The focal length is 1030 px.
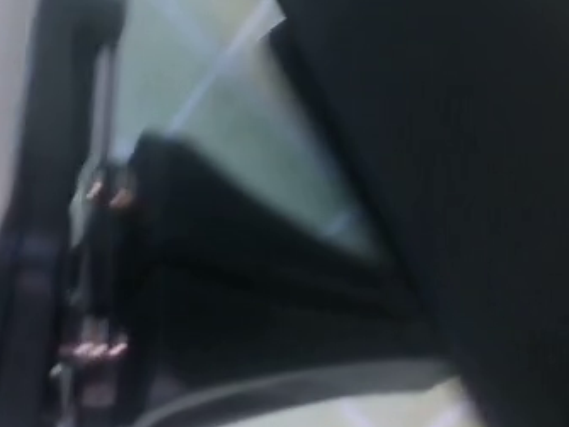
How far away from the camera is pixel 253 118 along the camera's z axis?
270 mm

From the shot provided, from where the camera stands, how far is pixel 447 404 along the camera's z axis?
0.24 m

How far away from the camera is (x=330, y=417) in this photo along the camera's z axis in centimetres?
25.4

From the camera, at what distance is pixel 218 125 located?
0.28 m

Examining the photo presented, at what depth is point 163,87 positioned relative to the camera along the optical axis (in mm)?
285

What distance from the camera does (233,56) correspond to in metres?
0.27

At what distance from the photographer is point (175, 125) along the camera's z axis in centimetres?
28.4

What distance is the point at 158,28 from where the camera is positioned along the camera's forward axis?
28.4cm

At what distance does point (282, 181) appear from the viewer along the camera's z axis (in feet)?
0.88
